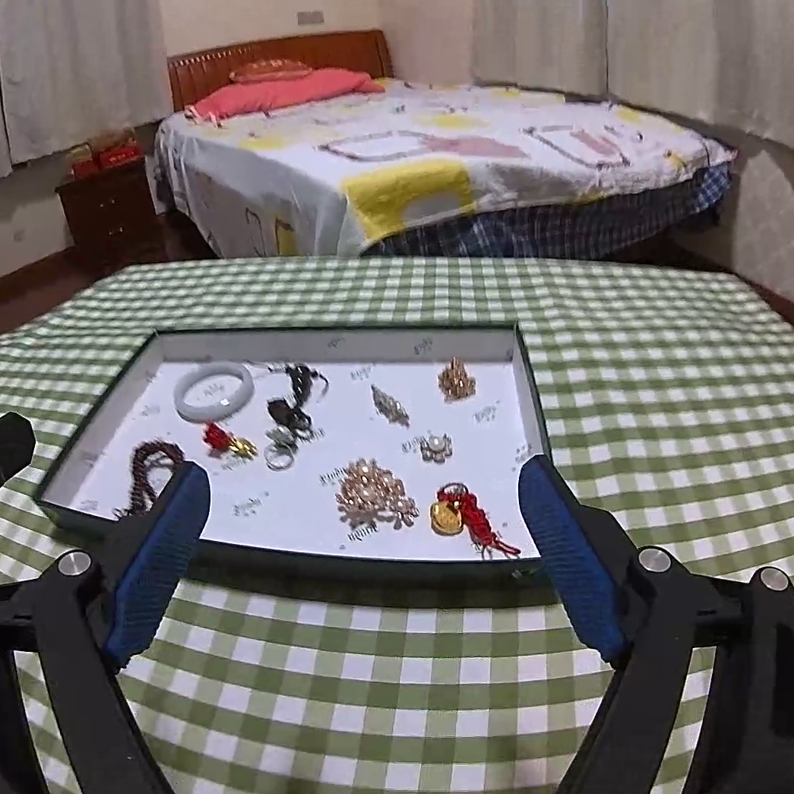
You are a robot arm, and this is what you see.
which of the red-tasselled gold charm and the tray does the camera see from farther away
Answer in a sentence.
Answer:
From the camera's viewpoint, the farther of the red-tasselled gold charm and the tray is the red-tasselled gold charm.
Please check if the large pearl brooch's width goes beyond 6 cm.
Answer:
no
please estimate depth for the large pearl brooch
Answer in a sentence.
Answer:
The scene depth at the large pearl brooch is 28.6 cm.
